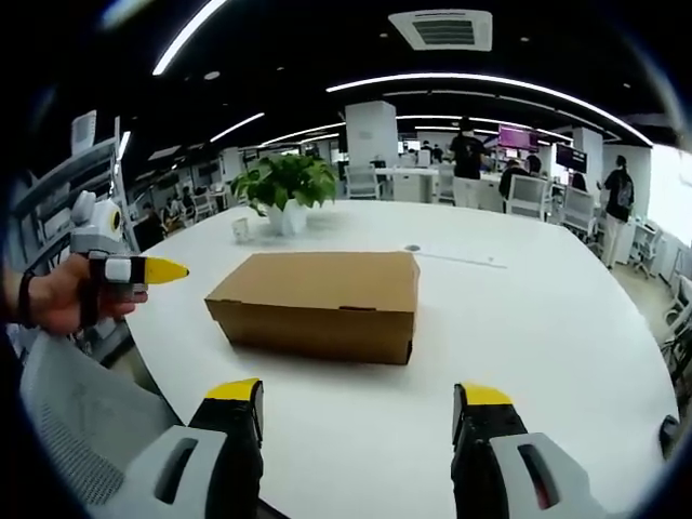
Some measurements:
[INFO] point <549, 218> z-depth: 2.256m
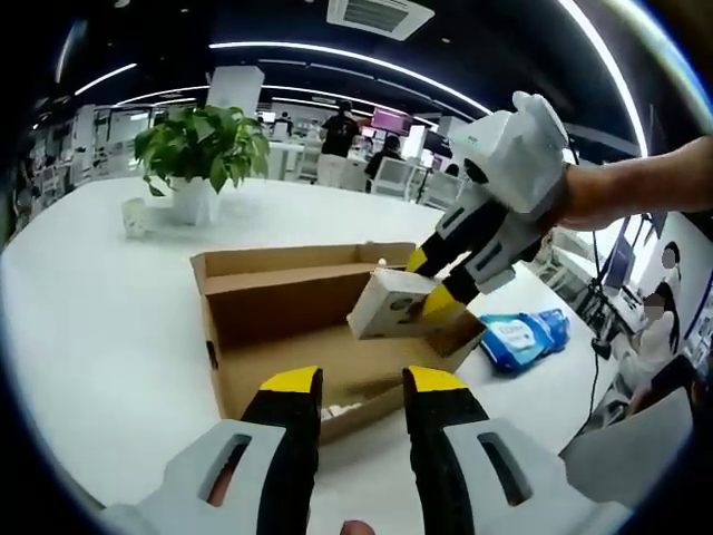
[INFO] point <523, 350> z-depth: 0.316m
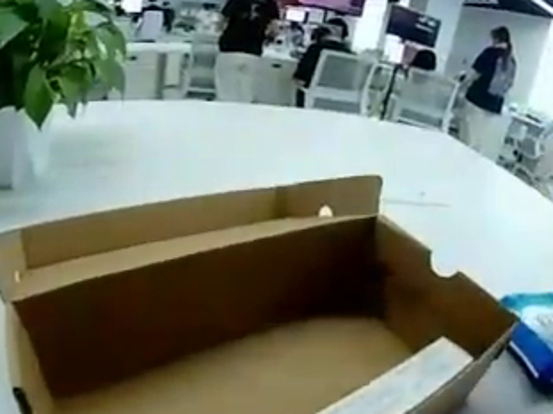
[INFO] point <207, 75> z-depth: 2.986m
